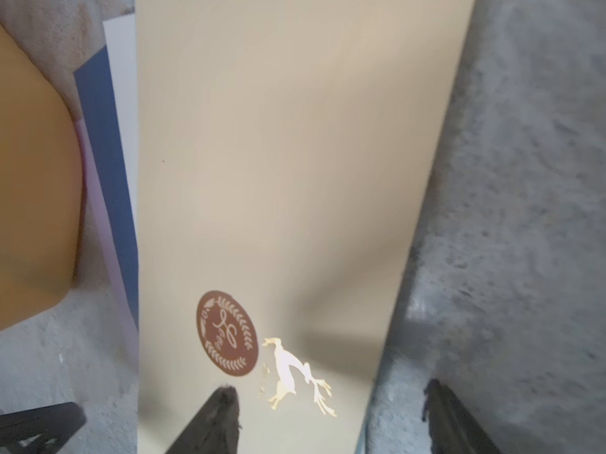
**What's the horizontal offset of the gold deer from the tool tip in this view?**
15 millimetres to the left.

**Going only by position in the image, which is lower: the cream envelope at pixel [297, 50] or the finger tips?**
The finger tips.

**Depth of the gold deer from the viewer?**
Roughly 121 millimetres.

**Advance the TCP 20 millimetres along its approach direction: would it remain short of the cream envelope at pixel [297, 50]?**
Yes.

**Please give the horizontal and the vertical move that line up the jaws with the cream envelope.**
9 millimetres to the left, then 80 millimetres up.

